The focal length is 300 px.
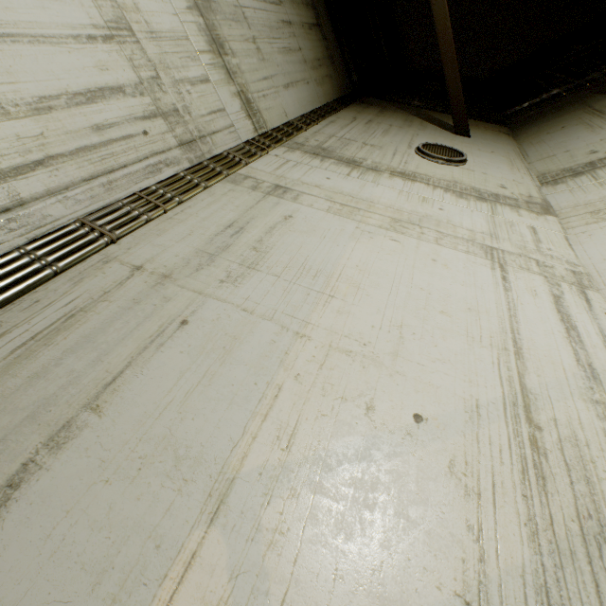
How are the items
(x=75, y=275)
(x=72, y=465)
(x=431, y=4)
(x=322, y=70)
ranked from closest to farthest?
(x=72, y=465), (x=75, y=275), (x=431, y=4), (x=322, y=70)

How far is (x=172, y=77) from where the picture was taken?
326cm

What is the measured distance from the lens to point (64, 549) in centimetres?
103

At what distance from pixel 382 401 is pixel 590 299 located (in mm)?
2229

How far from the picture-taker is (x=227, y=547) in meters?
1.08

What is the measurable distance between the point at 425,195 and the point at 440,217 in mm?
547

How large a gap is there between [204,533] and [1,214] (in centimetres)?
229

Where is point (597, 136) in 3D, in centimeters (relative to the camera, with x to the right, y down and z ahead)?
(484, -274, 499)

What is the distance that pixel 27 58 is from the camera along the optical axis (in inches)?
86.6

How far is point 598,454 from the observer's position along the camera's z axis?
1.52 m

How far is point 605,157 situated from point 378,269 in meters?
4.56

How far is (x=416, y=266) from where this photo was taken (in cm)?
254

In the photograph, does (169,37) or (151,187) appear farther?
(169,37)

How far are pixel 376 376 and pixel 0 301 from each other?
214 centimetres

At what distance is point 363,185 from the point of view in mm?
3688

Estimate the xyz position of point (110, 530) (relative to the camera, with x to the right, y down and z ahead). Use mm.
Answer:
(-684, 808, 1075)

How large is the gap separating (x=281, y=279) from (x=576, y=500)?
6.30 ft

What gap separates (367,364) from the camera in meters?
1.75

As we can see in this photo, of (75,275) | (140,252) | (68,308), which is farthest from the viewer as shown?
(140,252)

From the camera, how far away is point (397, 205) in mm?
3369

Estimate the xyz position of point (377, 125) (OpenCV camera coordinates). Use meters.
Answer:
(1.48, -3.53, 6.02)

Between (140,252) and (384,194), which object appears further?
(384,194)
